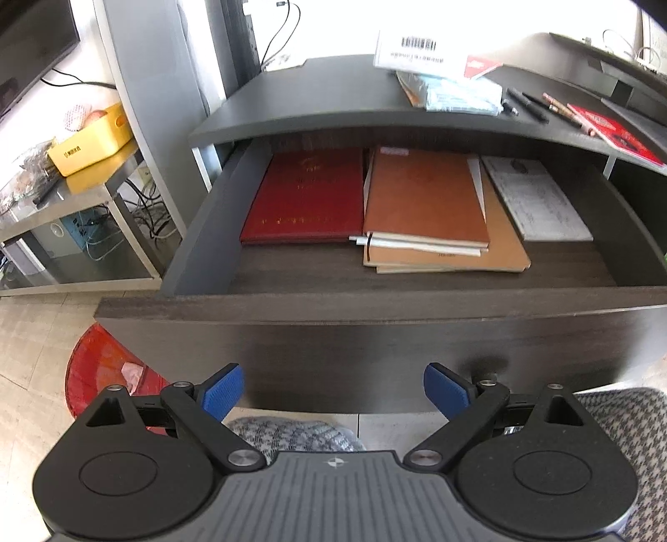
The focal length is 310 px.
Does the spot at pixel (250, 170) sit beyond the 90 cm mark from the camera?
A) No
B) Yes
A)
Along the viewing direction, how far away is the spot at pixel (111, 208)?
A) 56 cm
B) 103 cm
A)
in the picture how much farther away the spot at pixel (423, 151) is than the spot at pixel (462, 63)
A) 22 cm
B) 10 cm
A)
